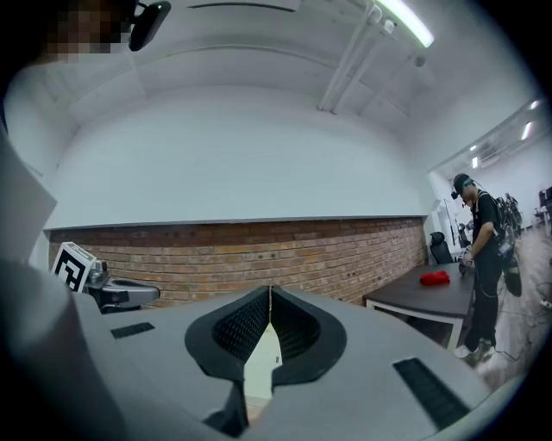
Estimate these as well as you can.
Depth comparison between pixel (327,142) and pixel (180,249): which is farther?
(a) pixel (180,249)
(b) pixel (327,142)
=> b
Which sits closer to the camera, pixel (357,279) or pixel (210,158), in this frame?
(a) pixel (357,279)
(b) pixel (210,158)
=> b
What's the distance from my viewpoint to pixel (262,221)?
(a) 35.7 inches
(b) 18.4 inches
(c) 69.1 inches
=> a
